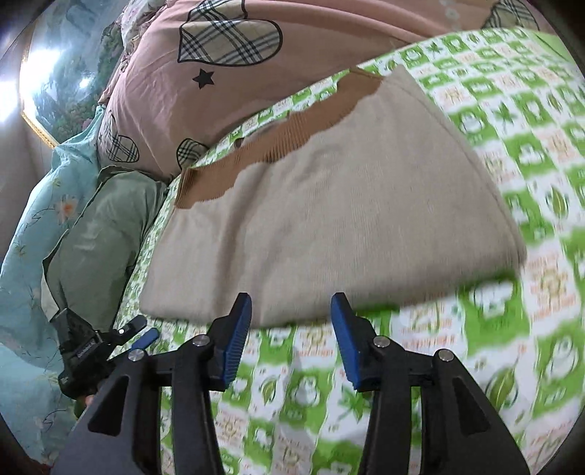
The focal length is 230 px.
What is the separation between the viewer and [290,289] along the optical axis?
0.168 metres

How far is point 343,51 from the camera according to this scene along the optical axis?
0.267 meters

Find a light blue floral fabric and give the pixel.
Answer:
(29, 256)

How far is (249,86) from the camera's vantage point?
0.346m

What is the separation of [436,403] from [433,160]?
0.458 feet

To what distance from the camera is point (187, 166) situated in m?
0.544

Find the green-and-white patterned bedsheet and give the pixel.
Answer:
(512, 329)

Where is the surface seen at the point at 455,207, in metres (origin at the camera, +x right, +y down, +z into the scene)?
(0.093, -0.019, 0.102)

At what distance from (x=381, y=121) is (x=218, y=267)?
8.57 inches

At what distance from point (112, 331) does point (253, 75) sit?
1.487ft

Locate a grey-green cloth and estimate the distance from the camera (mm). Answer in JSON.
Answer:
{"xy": [99, 234], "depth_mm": 465}

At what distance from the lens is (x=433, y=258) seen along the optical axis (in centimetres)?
10.4

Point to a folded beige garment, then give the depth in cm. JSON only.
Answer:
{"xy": [329, 205], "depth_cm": 18.1}

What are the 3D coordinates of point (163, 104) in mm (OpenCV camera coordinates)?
(-282, -302, 374)

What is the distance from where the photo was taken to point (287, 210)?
212 millimetres

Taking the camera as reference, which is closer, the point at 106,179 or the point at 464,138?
the point at 464,138

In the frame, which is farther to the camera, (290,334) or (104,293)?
(104,293)

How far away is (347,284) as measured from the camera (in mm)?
136

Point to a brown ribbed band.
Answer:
(263,143)

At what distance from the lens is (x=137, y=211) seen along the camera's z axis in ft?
1.775

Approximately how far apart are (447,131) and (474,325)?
0.126 m

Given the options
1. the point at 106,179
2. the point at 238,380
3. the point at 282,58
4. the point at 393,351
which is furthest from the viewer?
the point at 106,179
